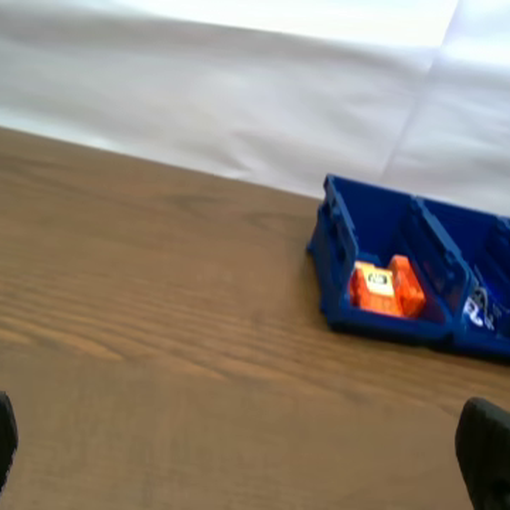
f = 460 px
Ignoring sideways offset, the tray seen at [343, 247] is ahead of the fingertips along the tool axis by 0.288m.
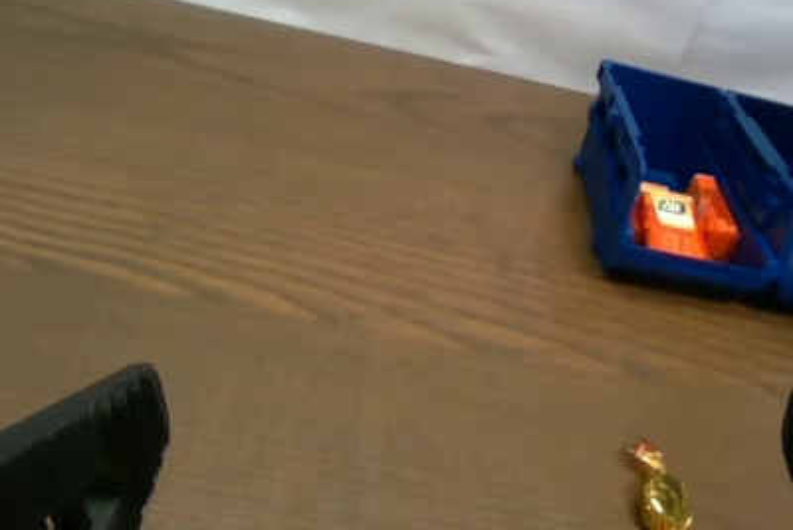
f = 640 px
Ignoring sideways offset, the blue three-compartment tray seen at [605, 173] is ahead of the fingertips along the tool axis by 0.311m.
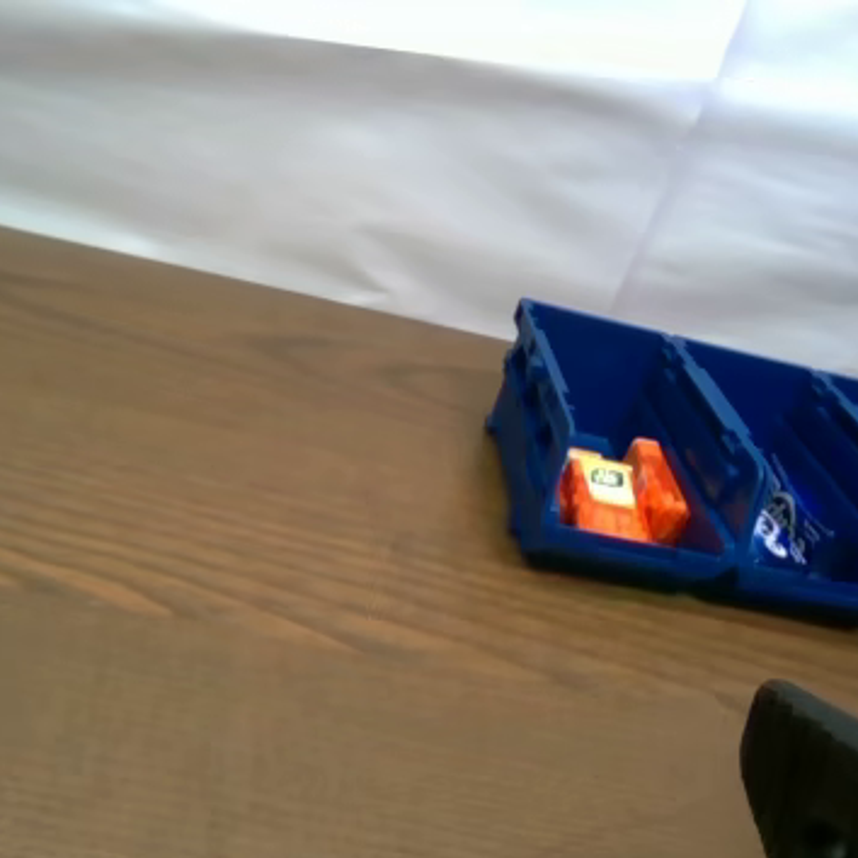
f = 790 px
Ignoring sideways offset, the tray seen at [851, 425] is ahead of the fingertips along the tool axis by 0.343m.
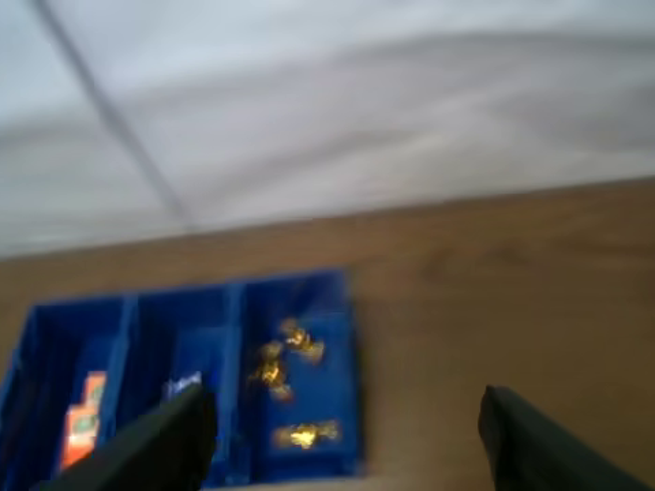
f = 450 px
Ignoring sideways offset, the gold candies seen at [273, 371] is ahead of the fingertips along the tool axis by 0.241m.
